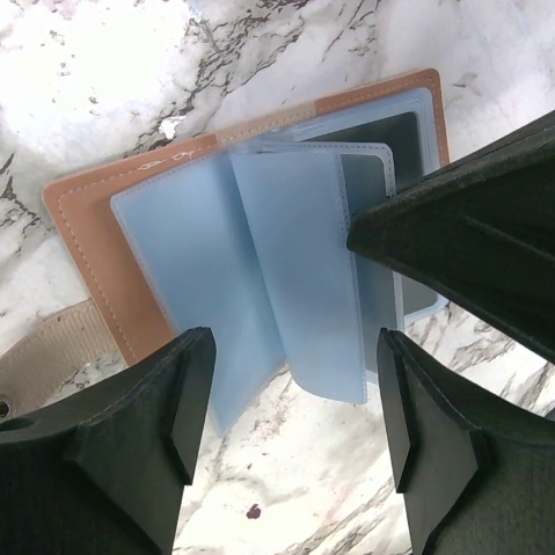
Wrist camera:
hand lateral shift for the tan strap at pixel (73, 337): Left by 79 mm
the tan strap along-axis offset from the fingertips: 6 mm
